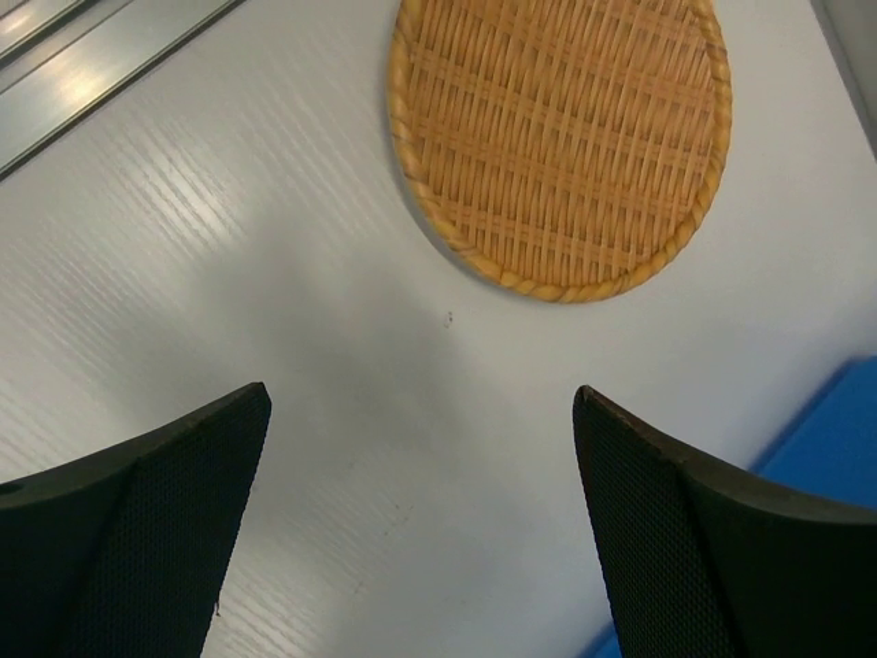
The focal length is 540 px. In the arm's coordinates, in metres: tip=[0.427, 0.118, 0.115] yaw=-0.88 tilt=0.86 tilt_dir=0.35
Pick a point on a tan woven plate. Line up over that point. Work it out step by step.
Tan woven plate: at (562, 126)
Where the gripper would land: (346, 352)
Offset right in the image: about 0.097 m
Offset up in the image: about 0.103 m
Image right, in the arm's axes = (cos(yaw), sin(yaw)) = (cos(-0.88), sin(-0.88)) = (0.637, -0.771)
Image up, in the arm's axes = (-sin(yaw), cos(yaw)) = (0.771, 0.637)
Move = offset right * image right + offset up * image up = 0.097 * (0.637, -0.771) + 0.103 * (0.771, 0.637) = (0.141, -0.009) m
Goal = tip + move = (0.427, 0.118) + (0.141, -0.009) = (0.568, 0.109) m
Distance to move = sqrt(0.141^2 + (-0.009)^2) = 0.141 m
Already lined up (within 0.02 m)? 0.141 >= 0.02, so no
